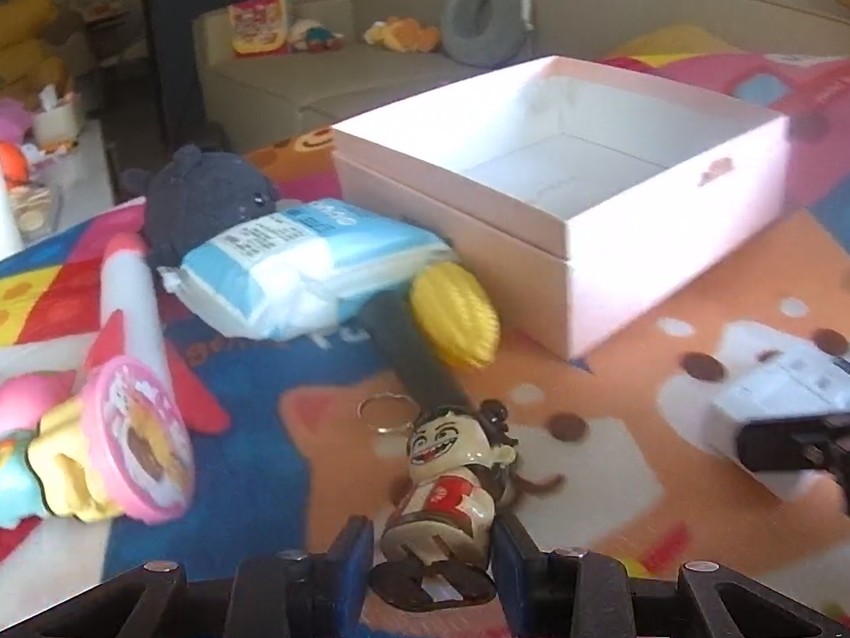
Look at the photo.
Q: Which way would a fan aimed from the dark plush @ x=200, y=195 at the yellow toy corn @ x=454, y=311 push the air, right or left as seen by the camera?
A: right
Q: If a robot mixed up left and right and fetched what it thought was the right one of the yellow toy corn and the dark plush in this image, which would it bring, the dark plush or the yellow toy corn?
A: the dark plush
Q: Should a planner that only sees the left half of the picture be able to grasp the pink box @ x=583, y=187?
A: no
